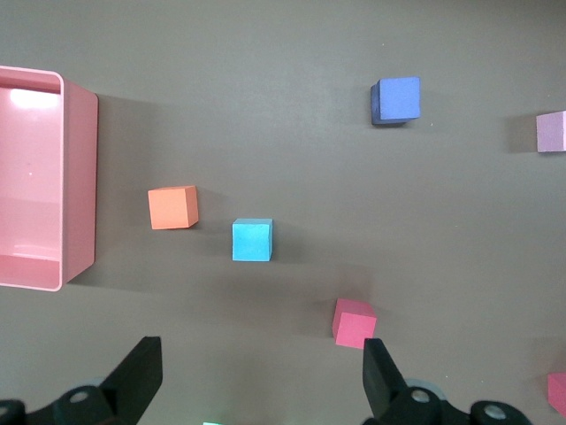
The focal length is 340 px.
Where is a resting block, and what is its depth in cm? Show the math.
Location: (395, 96)
Endpoints: (394, 78), (396, 122)
Span in pixels = sqrt((396 - 394)^2 + (122 - 78)^2) = 44 px
Real span: about 6.4 cm
Depth = focal length * real span / span in pixels = 340 * 6.4 / 44 = 49.5 cm
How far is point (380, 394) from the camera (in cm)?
12.2
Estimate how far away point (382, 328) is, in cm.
62.7
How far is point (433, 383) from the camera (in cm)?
64.2
